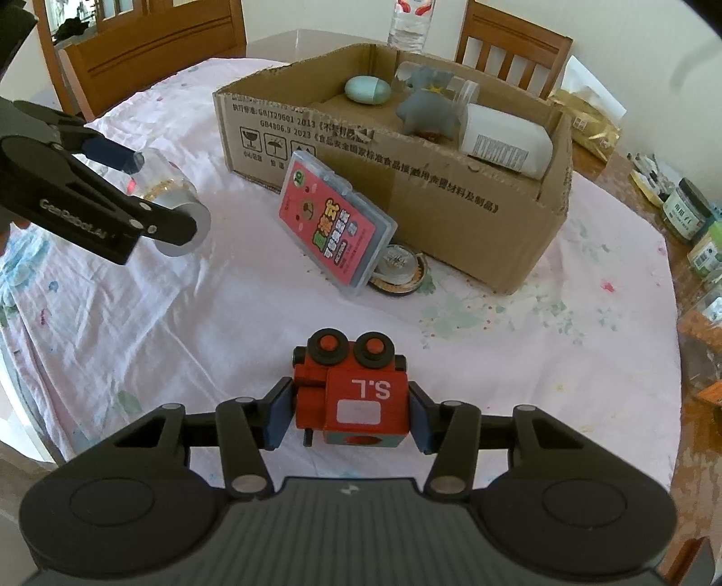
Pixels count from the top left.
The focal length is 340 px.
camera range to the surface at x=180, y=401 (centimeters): 16.0
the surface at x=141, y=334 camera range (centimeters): 17.7
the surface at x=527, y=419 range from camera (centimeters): 8.1
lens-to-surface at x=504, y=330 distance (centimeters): 20.0
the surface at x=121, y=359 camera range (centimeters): 16.7
